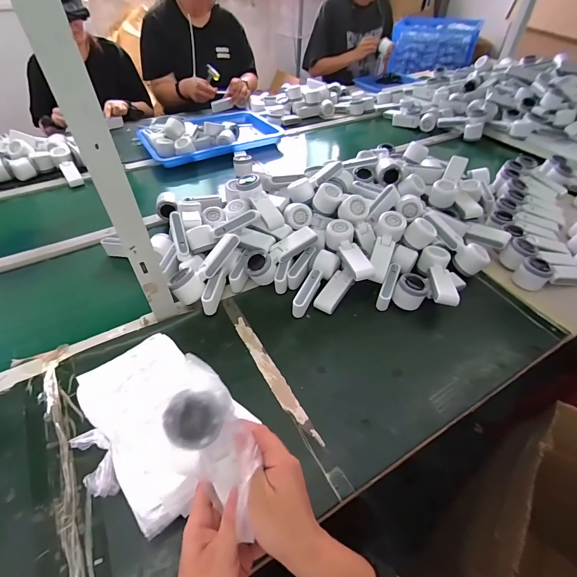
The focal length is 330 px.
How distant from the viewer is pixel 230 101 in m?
1.462

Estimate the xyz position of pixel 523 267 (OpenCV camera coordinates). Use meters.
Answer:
(0.501, -0.046, 0.702)

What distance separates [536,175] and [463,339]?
2.260ft

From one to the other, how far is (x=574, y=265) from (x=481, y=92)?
927 mm

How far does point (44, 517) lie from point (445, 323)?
27.53 inches

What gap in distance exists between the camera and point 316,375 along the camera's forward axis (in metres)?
0.560

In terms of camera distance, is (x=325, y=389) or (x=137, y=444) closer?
(x=137, y=444)

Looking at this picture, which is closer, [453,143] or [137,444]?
[137,444]

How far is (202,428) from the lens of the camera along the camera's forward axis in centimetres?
31.7

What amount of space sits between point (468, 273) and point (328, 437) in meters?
0.490

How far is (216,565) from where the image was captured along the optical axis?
294 millimetres

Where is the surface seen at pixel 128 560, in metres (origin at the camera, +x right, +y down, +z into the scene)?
(-0.188, 0.320, 0.387)

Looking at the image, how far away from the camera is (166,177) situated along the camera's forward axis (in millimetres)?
1127

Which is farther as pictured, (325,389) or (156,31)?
(156,31)

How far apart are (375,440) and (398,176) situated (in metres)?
0.641

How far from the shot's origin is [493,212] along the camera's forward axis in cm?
82.2

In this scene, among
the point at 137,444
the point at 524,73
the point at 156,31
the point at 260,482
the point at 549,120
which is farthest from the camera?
the point at 156,31

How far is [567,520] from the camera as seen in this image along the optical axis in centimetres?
84.8

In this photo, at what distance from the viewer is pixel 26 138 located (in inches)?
40.65

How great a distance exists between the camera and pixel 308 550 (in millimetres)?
295

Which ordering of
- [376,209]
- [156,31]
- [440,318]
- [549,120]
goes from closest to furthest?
[440,318] < [376,209] < [549,120] < [156,31]

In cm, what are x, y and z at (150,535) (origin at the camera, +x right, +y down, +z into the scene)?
(-15.9, 28.6, 38.2)

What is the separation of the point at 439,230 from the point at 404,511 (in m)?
0.627
